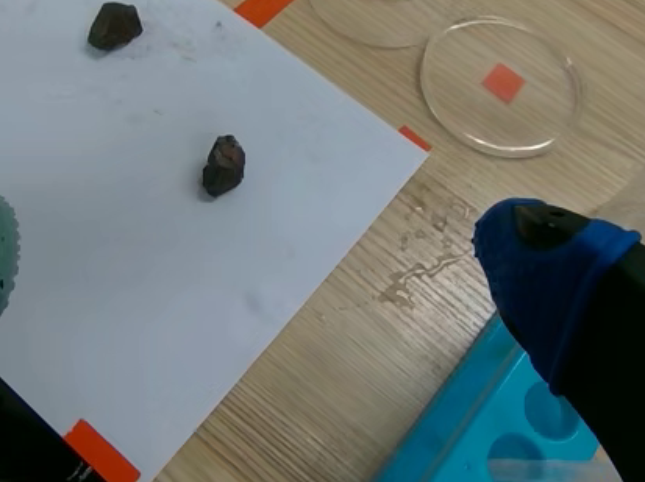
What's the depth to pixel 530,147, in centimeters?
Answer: 33.7 cm.
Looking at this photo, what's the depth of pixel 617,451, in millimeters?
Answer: 89 mm.
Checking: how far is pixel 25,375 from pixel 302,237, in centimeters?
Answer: 13.8 cm.
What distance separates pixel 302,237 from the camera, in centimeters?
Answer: 30.2 cm.
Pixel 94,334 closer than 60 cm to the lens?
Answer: Yes.
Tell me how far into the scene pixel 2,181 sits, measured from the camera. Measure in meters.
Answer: 0.291 m.
